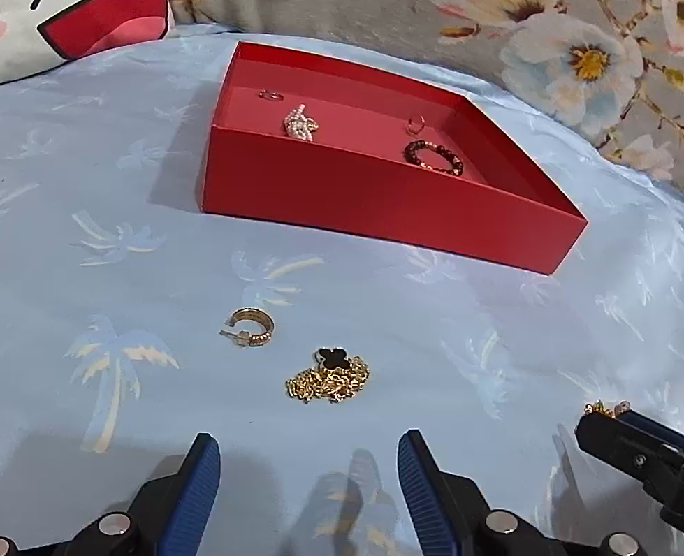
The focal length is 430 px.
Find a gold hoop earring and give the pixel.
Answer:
[252, 326]

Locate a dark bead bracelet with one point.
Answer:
(432, 156)

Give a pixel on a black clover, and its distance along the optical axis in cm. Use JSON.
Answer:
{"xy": [331, 375], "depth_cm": 16.1}

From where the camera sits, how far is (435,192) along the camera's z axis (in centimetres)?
22.8

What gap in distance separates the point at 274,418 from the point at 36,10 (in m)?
0.44

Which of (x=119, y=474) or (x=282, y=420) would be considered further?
(x=282, y=420)

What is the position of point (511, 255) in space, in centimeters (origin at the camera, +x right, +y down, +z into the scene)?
(11.2, -1.7, 26.8)

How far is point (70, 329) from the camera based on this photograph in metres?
0.14

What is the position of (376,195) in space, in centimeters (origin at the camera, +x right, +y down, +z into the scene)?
(1.8, -4.4, 22.5)

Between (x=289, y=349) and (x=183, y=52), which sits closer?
(x=289, y=349)

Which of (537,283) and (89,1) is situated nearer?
(537,283)

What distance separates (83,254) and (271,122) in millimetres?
213

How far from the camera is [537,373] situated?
20.3 cm

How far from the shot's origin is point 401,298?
21.2cm

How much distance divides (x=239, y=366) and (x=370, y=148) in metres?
0.25

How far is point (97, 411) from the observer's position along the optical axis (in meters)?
0.12

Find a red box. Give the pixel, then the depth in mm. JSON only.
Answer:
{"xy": [375, 203], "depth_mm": 229}

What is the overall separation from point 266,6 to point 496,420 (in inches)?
22.85

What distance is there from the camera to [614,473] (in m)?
0.17

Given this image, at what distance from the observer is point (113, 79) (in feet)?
1.12

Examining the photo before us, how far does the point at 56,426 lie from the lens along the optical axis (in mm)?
111
